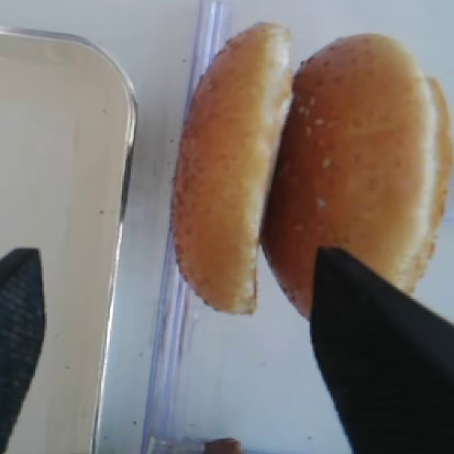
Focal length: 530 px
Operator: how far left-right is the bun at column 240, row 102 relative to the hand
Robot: 1.6 centimeters to the right
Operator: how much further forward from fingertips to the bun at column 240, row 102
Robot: 2.7 centimeters
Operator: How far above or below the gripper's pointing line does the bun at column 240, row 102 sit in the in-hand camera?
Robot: 3.5 centimeters up
